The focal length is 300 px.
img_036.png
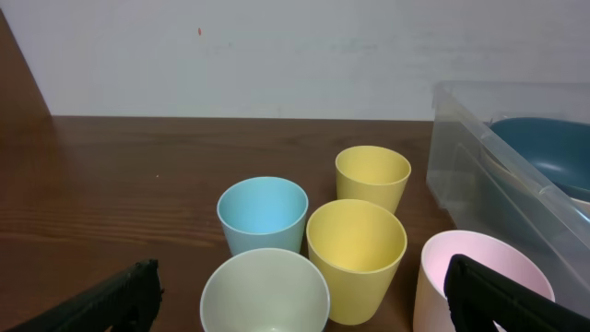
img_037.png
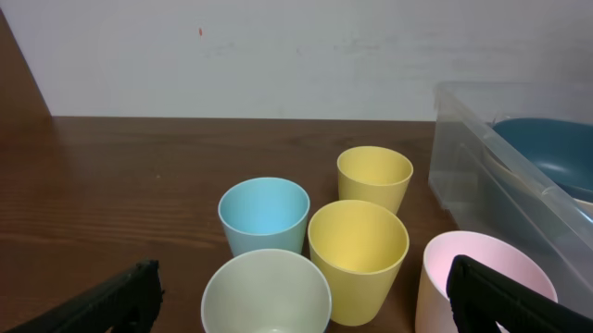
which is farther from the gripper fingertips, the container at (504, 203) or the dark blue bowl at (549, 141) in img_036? The dark blue bowl.
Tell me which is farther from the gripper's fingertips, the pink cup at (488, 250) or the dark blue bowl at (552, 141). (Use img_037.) The dark blue bowl.
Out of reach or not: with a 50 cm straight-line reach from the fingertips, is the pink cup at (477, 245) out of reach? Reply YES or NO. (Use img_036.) NO.
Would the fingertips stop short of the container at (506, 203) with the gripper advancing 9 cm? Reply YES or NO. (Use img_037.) YES.
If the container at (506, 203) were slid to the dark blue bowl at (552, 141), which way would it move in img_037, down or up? Up.
